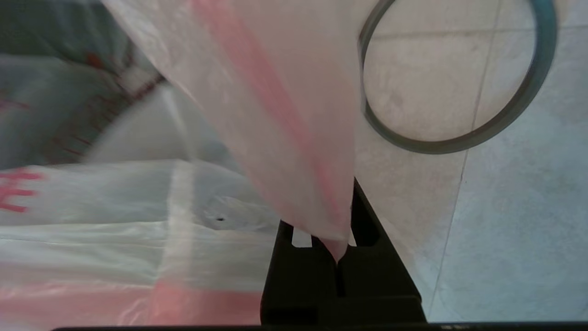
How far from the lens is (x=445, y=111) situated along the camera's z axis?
431 millimetres

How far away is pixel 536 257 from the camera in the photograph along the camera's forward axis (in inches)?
21.12

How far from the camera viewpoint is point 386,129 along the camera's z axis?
445mm

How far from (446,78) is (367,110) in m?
0.115

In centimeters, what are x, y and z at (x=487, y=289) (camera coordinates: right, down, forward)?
(38.0, 24.0, 57.7)

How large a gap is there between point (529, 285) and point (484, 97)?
0.405m

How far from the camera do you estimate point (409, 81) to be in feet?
1.359

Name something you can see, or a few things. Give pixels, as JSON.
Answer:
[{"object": "loose dark grey hoop", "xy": [459, 143]}]

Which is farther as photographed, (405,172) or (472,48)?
(405,172)

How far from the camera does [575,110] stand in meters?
0.418

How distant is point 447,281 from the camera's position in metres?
0.574

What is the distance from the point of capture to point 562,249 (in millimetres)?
527

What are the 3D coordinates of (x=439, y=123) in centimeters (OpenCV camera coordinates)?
(21.6, -6.6, 43.9)

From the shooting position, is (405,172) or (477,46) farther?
(405,172)

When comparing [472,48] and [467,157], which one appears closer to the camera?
[472,48]

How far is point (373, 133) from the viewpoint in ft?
1.488

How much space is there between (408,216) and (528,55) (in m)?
0.290

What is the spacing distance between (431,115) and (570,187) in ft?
0.885
